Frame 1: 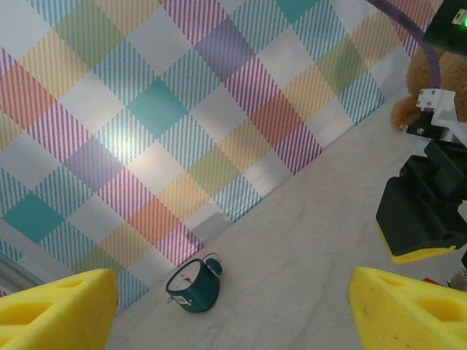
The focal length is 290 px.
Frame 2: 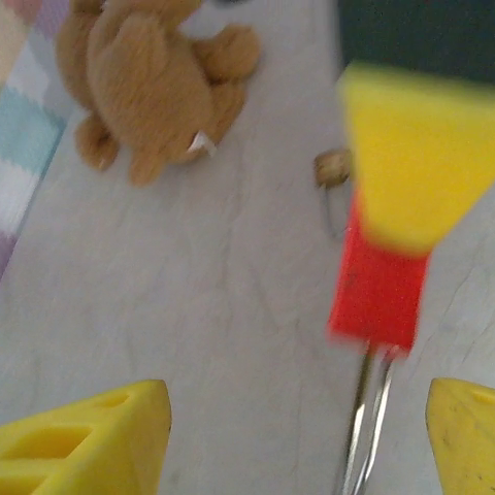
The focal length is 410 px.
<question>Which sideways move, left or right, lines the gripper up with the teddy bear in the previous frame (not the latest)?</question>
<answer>right</answer>
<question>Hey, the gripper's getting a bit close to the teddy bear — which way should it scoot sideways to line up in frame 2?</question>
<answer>left</answer>
